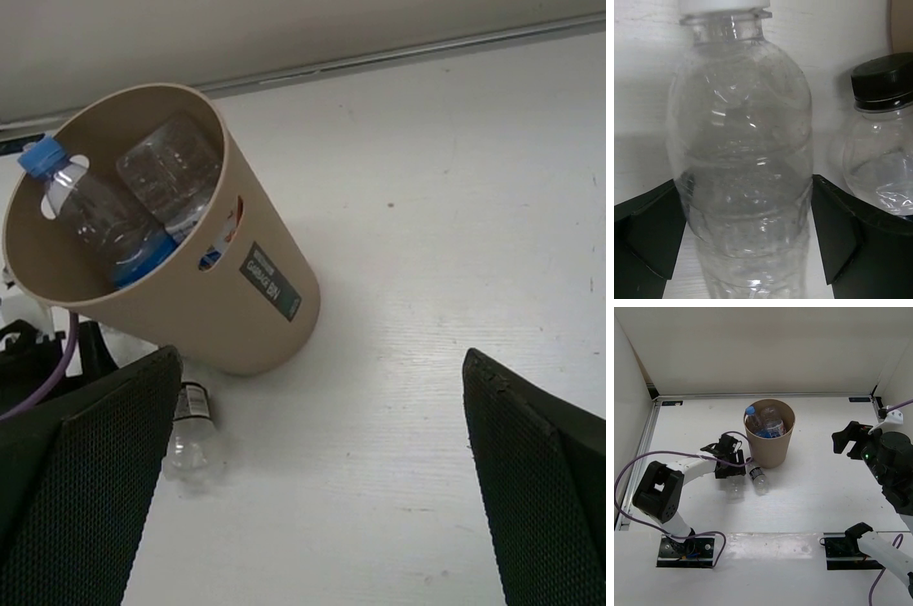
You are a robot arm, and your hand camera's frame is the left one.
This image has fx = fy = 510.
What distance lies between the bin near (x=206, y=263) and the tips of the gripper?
23.1 cm, roughly.
